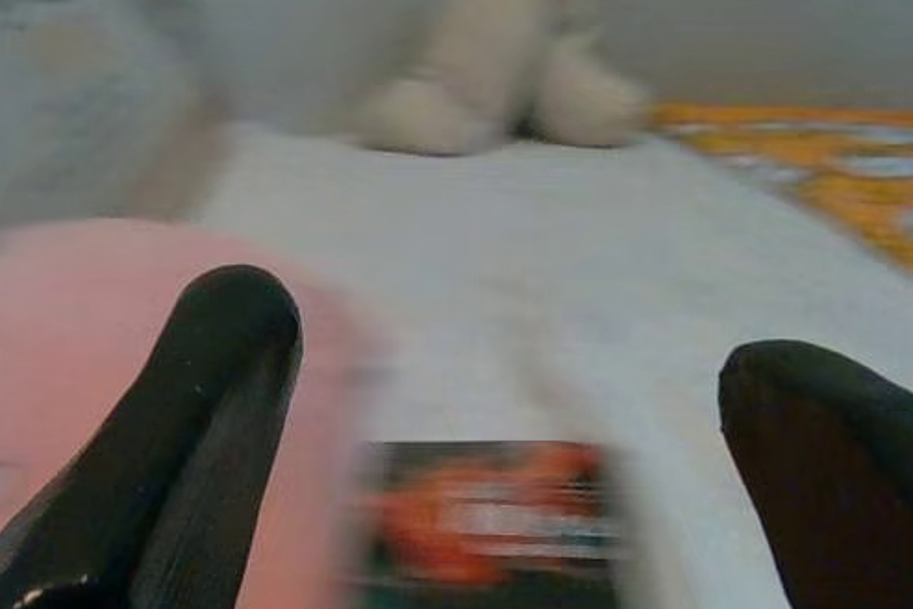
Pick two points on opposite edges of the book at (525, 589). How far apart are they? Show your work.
Physical size ≈ 12.7 cm
Edges: (360, 589), (615, 589)
Apparent size = 615 - 360 = 255 px
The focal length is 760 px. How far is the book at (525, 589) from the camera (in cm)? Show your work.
Distance from the camera = focal length * physical size / apparent size = 760 * 12.7 / 255 = 37.9 cm
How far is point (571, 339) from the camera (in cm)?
62.3
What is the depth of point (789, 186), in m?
1.052
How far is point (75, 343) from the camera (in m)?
0.280
